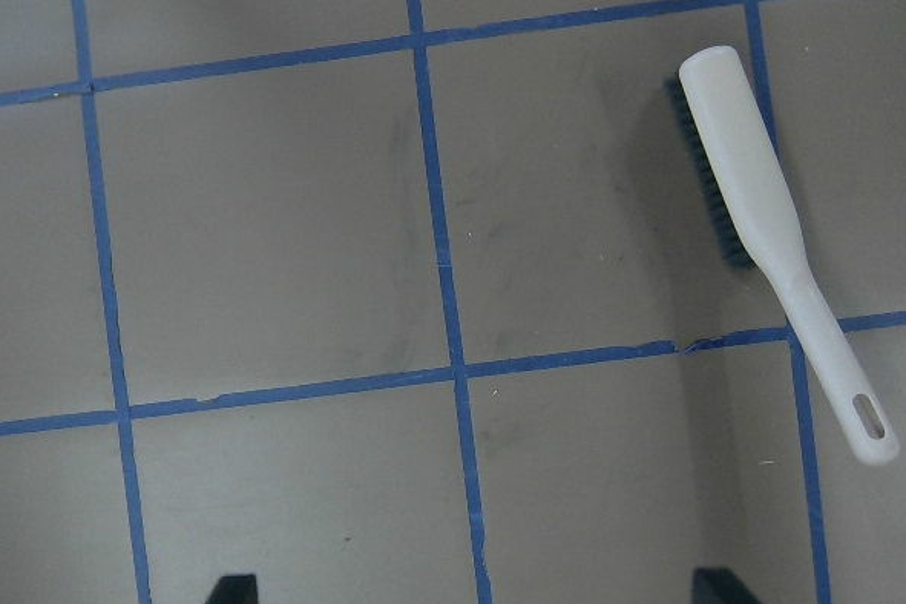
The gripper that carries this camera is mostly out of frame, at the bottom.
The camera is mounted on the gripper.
<question>Distance of the handle from the gripper fingertips? Report lengths in cm.</question>
<answer>35.5 cm</answer>
